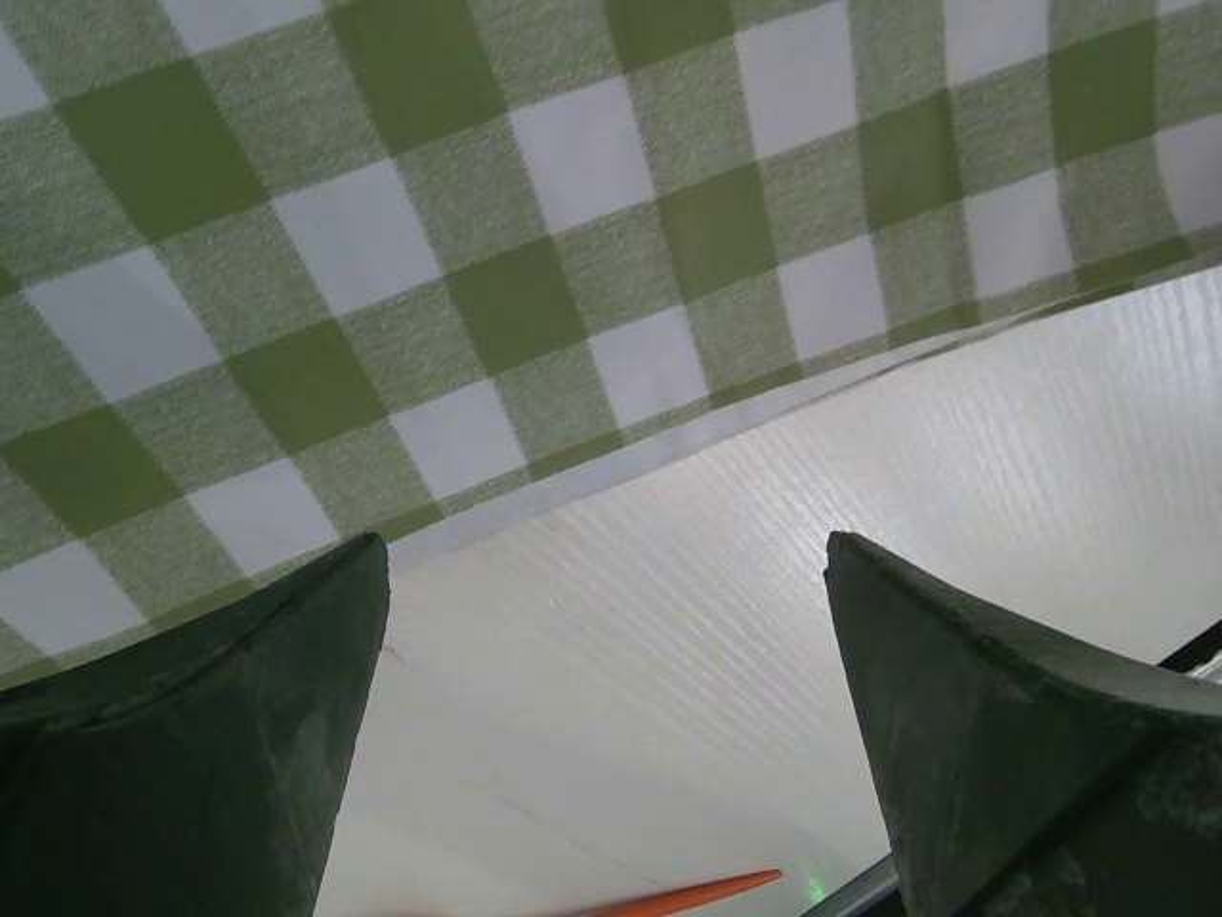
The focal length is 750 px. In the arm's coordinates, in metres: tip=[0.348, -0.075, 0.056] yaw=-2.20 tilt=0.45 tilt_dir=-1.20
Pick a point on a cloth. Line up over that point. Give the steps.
Cloth: at (363, 266)
Going straight down, the gripper lands at: (564, 455)
Offset right in the image ≈ -0.040 m
Offset up in the image ≈ 0.051 m
Image right, in the arm's axes = (cos(yaw), sin(yaw)) = (cos(-2.20), sin(-2.20)) = (-0.589, -0.808)
Image up, in the arm's axes = (-sin(yaw), cos(yaw)) = (0.808, -0.589)
Move = offset right × image right + offset up × image up = -0.040 × (-0.589, -0.808) + 0.051 × (0.808, -0.589) = (0.065, 0.002) m
Target = tip + move = (0.348, -0.075) + (0.065, 0.002) = (0.413, -0.073) m
Distance to move = √(0.065² + 0.002²) = 0.065 m
Lined up before moving (within 0.02 m)? 0.065 ≥ 0.02, so no
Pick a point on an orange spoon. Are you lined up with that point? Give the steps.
Orange spoon: at (732, 887)
Going straight down, the gripper lands at: (564, 455)
Offset right in the image ≈ 0.062 m
Offset up in the image ≈ -0.217 m
Image right, in the arm's axes = (cos(yaw), sin(yaw)) = (cos(-2.20), sin(-2.20)) = (-0.589, -0.808)
Image up, in the arm's axes = (-sin(yaw), cos(yaw)) = (0.808, -0.589)
Move = offset right × image right + offset up × image up = 0.062 × (-0.589, -0.808) + (-0.217) × (0.808, -0.589) = (-0.212, 0.078) m
Target = tip + move = (0.348, -0.075) + (-0.212, 0.078) = (0.136, 0.003) m
Distance to move = √((-0.212)² + 0.078²) = 0.226 m
Lined up (within 0.02 m)? 0.226 ≥ 0.02, so no
